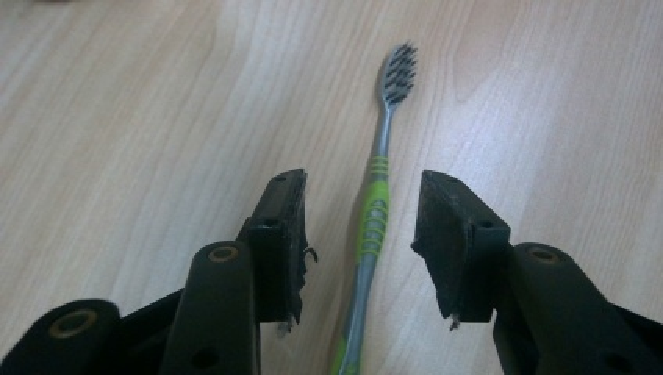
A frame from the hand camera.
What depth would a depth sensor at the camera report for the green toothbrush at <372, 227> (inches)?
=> 5.9
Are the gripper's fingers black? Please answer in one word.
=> Yes
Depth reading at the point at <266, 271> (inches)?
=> 3.0
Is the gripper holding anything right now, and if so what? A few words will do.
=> Nothing, the jaws are open
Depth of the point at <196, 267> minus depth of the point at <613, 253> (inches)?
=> -3.6
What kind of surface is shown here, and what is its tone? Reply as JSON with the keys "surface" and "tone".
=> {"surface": "wood-grain", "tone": "light"}
